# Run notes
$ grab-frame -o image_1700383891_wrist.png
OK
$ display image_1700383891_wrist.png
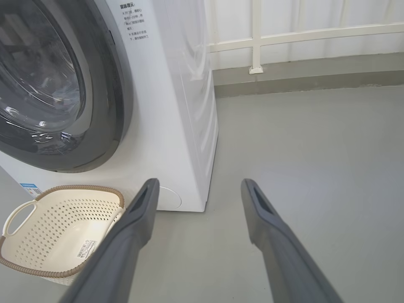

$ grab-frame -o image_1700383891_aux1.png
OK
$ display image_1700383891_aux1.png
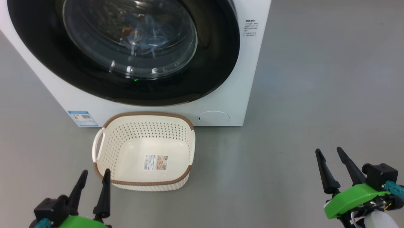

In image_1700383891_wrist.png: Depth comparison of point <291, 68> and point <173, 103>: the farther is point <291, 68>.
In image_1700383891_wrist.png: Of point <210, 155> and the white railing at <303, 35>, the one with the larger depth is the white railing at <303, 35>.
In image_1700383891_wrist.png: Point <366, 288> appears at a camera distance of 36.2 cm.
